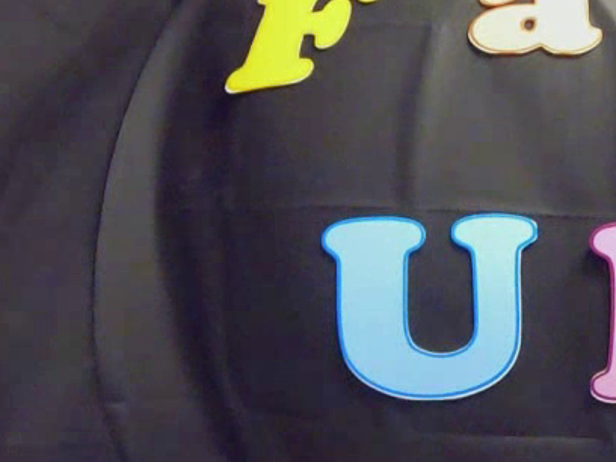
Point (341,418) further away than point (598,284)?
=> Yes.
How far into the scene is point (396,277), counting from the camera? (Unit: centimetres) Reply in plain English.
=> The range from the camera to point (396,277) is 74 cm.
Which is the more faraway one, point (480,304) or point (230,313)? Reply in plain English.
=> As for point (480,304) and point (230,313), the farther away is point (230,313).
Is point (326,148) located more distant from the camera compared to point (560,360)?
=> Yes.
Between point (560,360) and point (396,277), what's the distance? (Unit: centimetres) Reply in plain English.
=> Going straight from point (560,360) to point (396,277) covers 30 cm.
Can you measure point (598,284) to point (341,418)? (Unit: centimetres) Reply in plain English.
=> Point (598,284) and point (341,418) sit about 48 cm from each other.
